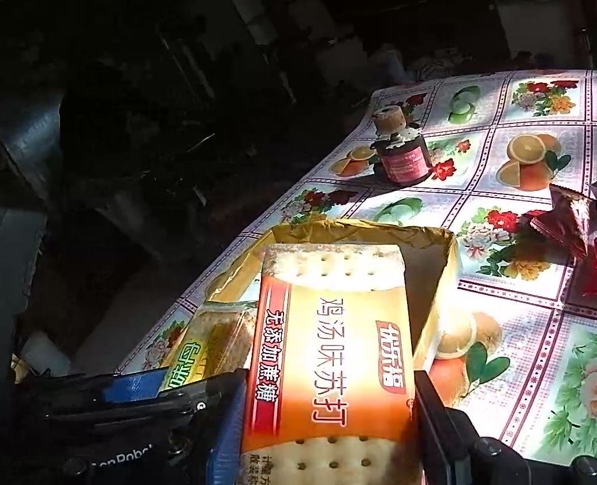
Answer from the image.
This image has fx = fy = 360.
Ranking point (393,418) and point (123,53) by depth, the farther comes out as point (123,53).
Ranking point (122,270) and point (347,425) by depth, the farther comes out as point (122,270).
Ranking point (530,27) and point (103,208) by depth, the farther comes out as point (103,208).
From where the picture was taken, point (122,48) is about two hundred sixty-one centimetres away.
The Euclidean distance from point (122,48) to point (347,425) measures three hundred fifty-three centimetres.
